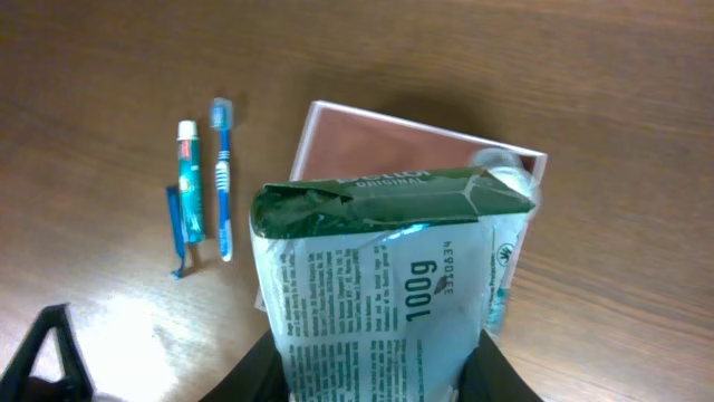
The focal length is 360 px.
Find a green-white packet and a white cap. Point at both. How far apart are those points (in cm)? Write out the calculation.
Green-white packet: at (377, 246), depth ≈ 6.3 cm
White cap: at (186, 124), depth ≈ 42.9 cm
Offset in the image plane ≈ 22.5 cm
Depth offset = 42.9 − 6.3 = 36.6 cm
Straight-line distance = √(offset in the image plane² + depth offset²) = √(22.5² + 36.6²) = 43.0 cm
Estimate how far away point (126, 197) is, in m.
0.468
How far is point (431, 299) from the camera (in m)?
0.066
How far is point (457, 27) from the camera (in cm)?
38.4
